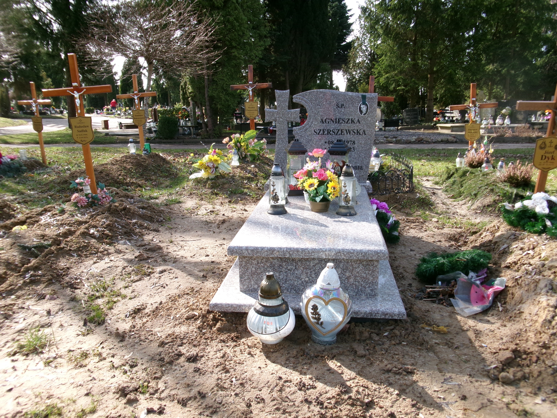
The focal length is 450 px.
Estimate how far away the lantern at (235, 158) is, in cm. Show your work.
Edges: (235, 149), (235, 166)
Physical span: about 25.2 cm
Span in pixels = 166 - 149 = 17 px
Depth = focal length * physical span / span in pixels = 450 * 25.2 / 17 = 667.1 cm
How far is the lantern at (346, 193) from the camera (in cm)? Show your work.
Edges: (346, 163), (346, 215)
Physical span: about 33.1 cm
Span in pixels = 215 - 163 = 52 px
Depth = focal length * physical span / span in pixels = 450 * 33.1 / 52 = 286.4 cm
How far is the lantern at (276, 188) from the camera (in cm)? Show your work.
Edges: (277, 163), (277, 214)
Physical span: about 33.3 cm
Span in pixels = 214 - 163 = 51 px
Depth = focal length * physical span / span in pixels = 450 * 33.3 / 51 = 293.8 cm
